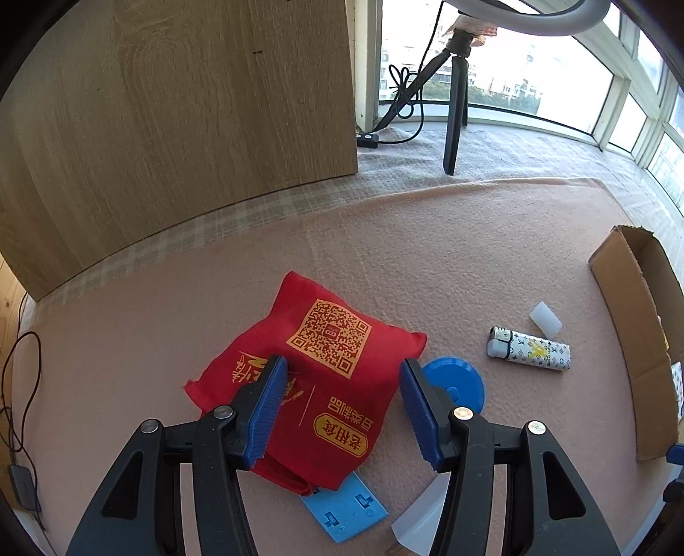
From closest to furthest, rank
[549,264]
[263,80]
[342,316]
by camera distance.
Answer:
[342,316] < [263,80] < [549,264]

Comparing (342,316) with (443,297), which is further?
(443,297)

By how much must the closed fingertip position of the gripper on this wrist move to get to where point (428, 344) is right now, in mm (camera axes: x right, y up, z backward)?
(60, -2, -44)

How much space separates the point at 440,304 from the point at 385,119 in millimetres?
285

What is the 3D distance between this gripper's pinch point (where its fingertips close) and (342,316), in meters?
0.02

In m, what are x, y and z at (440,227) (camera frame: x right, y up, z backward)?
(0.091, 0.060, -0.230)

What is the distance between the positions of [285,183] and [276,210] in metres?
0.04

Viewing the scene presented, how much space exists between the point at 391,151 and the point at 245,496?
385 millimetres

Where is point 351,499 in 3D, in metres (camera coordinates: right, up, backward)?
(0.005, -0.121, -0.118)

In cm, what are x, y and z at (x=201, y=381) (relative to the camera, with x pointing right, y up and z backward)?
(-7.8, -5.0, -12.5)

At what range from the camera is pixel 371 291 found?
0.647ft

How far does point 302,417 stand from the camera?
0.371 ft

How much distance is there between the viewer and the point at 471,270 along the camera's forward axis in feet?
0.67

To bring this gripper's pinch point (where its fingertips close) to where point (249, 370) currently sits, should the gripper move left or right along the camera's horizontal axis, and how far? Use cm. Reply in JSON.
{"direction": "left", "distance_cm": 4.6}

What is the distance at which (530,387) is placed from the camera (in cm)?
15.2

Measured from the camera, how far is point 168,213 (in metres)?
0.23

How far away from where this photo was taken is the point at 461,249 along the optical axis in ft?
0.71

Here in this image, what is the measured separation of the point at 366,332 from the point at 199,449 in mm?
99

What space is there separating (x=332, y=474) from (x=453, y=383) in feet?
0.29

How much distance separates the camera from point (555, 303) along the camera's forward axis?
18.5cm

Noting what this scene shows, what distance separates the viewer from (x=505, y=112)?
39.3cm

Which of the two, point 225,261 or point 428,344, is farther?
point 225,261

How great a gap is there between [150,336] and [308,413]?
0.17 meters

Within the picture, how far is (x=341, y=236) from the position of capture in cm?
22.5

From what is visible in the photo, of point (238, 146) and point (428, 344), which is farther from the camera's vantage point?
point (238, 146)

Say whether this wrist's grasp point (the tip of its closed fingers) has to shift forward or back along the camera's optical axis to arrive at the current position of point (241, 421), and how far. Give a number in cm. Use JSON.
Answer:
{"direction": "back", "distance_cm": 5.9}

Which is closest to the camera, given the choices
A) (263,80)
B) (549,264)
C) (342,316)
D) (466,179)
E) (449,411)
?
(449,411)
